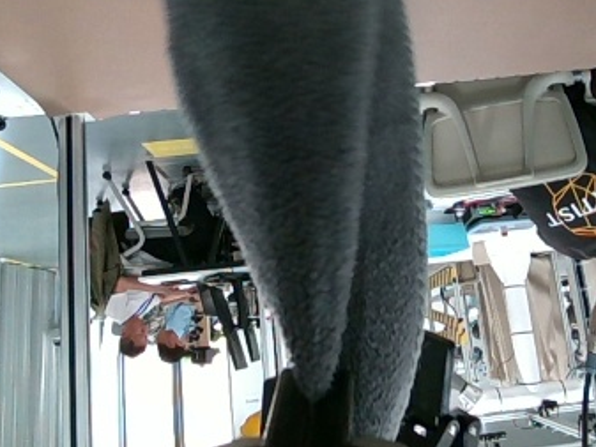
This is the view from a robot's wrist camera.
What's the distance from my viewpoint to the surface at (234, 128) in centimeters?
15.6 centimetres

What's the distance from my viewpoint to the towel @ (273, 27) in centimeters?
15.3 centimetres

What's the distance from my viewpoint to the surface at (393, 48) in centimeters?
16.1 centimetres

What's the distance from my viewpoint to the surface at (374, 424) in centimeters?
16.1 centimetres

